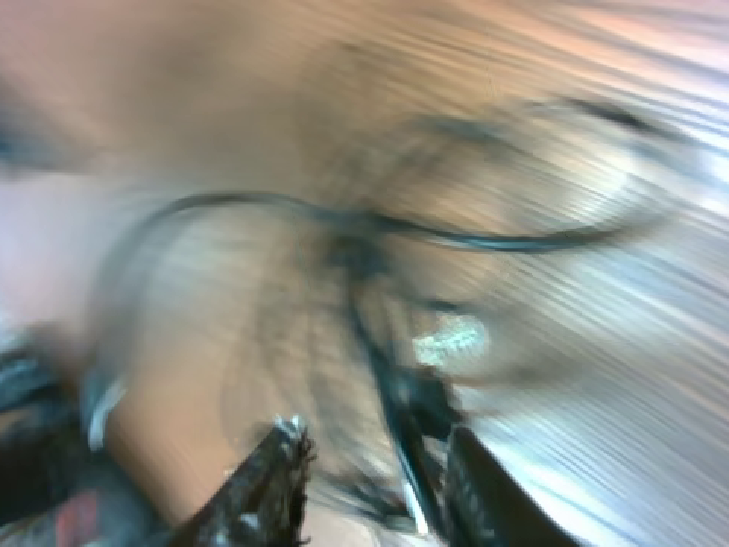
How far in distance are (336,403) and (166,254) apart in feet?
0.637

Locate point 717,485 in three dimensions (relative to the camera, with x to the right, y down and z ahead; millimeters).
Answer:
(122, 73, 164)

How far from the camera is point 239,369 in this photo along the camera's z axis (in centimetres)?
33.0

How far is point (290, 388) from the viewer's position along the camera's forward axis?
298 millimetres

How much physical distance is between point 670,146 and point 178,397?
350 millimetres

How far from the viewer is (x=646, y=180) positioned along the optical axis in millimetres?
177

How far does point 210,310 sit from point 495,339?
0.213 meters

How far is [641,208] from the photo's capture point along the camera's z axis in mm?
178

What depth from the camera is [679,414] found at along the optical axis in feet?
0.560

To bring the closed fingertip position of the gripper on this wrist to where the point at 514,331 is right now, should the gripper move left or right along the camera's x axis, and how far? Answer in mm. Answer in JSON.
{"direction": "right", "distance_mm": 61}

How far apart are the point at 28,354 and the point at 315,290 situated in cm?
33.9

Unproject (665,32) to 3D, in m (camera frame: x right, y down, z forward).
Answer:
(0.109, -0.087, 0.172)

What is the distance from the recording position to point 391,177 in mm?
248

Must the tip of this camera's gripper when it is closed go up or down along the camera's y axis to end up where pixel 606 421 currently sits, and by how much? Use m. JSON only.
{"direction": "down", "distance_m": 0.023}

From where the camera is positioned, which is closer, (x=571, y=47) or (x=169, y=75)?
(x=571, y=47)

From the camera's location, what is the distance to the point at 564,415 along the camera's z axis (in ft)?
0.642

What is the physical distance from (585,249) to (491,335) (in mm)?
54

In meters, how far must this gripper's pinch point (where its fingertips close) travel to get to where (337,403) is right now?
0.185

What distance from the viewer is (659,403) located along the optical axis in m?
0.174

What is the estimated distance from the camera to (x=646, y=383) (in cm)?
17.7

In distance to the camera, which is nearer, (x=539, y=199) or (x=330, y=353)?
(x=539, y=199)

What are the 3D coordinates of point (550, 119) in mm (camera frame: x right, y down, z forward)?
(76, -63, 198)

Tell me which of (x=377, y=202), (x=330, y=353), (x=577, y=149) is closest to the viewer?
(x=577, y=149)

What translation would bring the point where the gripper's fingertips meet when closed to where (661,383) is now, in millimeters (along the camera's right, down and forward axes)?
(105, 6, 79)

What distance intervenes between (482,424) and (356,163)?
0.145 m

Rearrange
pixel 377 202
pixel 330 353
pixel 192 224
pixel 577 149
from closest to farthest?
pixel 577 149 → pixel 377 202 → pixel 330 353 → pixel 192 224
